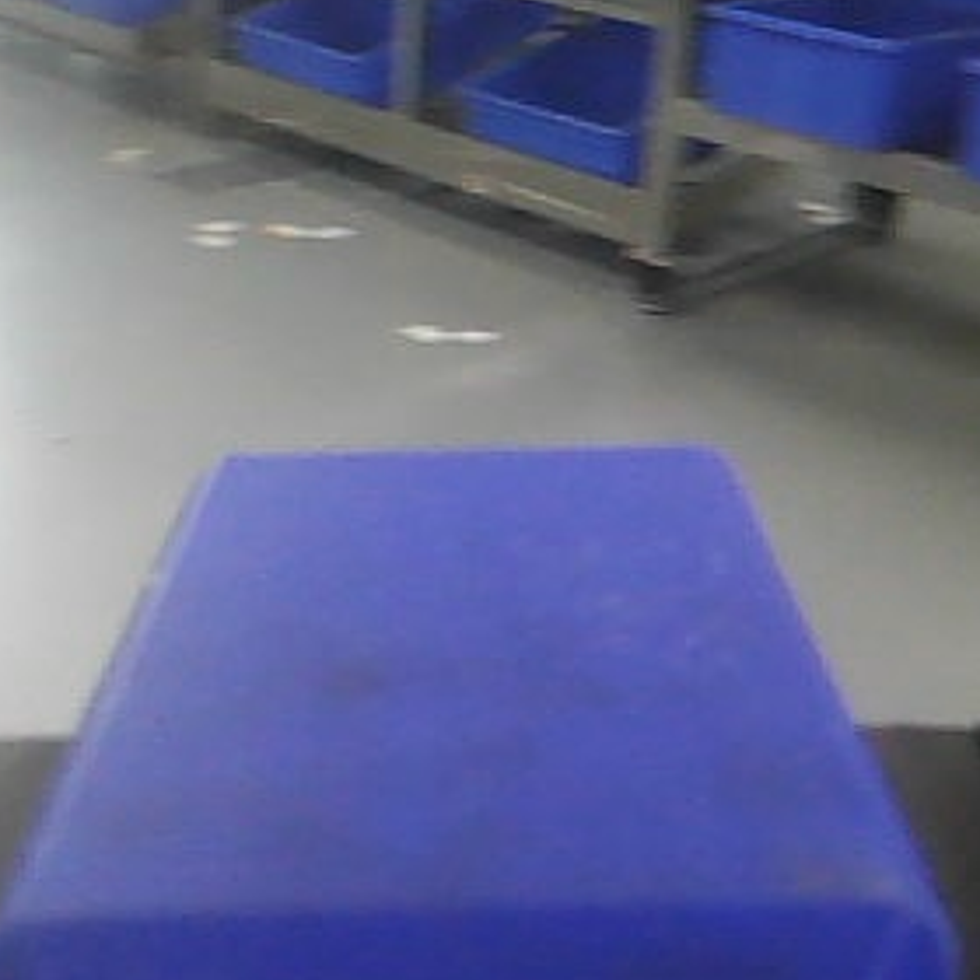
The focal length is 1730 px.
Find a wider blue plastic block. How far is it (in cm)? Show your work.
Pixel: (474, 922)
Edge pixels: (22, 862), (918, 862)
Size in the image = 918 - 22 = 896 px
Actual size: about 4.1 cm
Distance = focal length * actual size / size in the image = 1730 * 4.1 / 896 = 7.9 cm
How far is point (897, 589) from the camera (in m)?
2.15
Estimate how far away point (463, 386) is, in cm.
256.4
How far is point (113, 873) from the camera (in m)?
0.08
